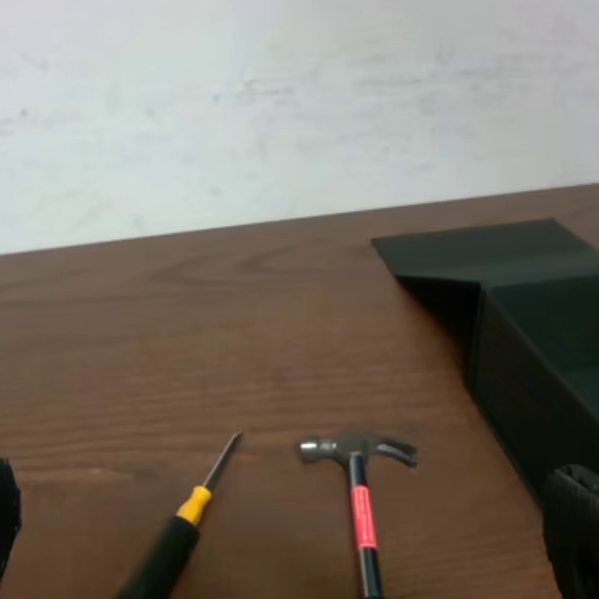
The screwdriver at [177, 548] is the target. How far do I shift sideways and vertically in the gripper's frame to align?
left 0.051 meters, down 0.151 meters
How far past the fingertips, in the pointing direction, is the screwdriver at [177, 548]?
0.111 meters
